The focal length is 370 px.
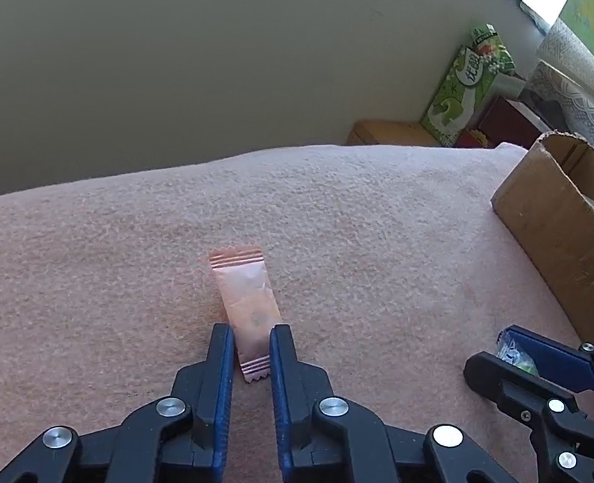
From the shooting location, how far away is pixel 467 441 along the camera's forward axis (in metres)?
0.07

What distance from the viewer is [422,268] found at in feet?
0.57

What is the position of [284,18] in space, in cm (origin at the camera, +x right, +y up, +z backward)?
(-1.1, 34.6, -50.2)

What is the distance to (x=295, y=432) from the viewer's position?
73 mm

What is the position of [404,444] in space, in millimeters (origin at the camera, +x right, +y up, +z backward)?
(25, -45, -71)

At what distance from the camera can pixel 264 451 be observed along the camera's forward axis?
10.4 cm

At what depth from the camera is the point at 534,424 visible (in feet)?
0.34

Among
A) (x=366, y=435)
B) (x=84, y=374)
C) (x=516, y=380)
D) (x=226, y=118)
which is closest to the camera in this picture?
(x=366, y=435)

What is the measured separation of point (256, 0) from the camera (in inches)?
18.00

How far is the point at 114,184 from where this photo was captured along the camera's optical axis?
0.496 ft

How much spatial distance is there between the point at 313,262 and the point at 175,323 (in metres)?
0.06

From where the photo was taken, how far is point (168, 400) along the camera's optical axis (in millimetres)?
77

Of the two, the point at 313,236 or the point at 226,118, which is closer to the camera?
the point at 313,236

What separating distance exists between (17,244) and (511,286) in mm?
249

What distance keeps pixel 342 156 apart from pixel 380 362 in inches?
4.83

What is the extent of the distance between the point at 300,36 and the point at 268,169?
46.5 cm

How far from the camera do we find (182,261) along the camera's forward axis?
13.8 cm

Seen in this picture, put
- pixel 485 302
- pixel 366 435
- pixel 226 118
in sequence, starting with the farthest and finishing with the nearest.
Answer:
pixel 226 118
pixel 485 302
pixel 366 435

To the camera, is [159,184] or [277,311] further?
[159,184]

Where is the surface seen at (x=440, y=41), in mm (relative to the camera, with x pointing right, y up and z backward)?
(329, 433, -687)

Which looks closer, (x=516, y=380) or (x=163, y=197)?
(x=516, y=380)

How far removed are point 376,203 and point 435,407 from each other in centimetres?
10.7

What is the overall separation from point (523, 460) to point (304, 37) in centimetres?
61.2
